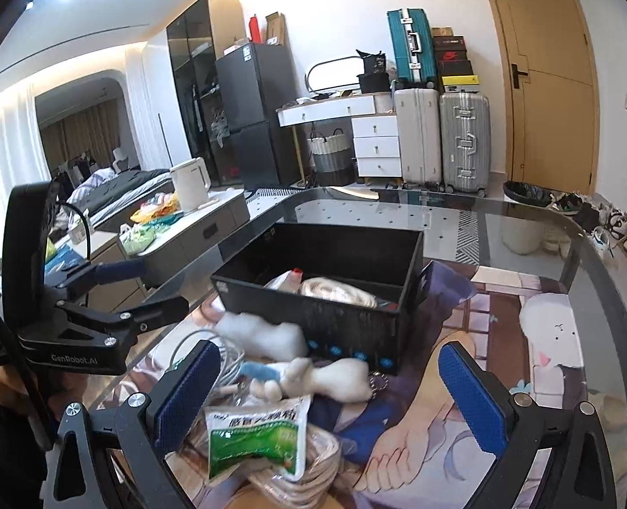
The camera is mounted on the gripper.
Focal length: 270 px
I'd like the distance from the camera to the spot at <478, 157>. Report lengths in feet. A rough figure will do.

About 5 feet

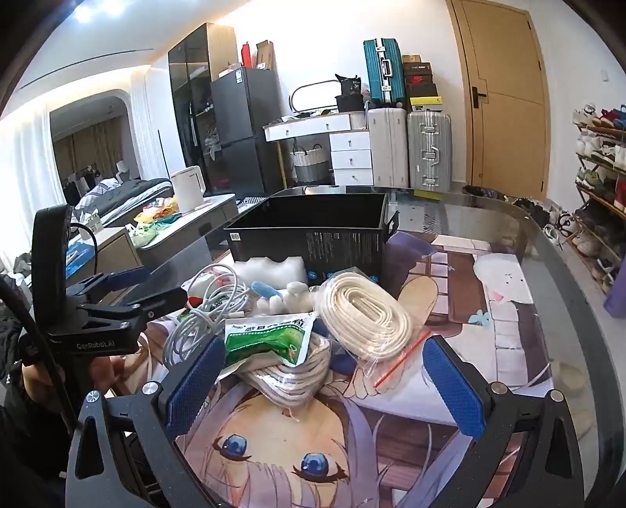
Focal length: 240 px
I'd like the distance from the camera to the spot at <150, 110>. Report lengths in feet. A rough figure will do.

About 7 feet

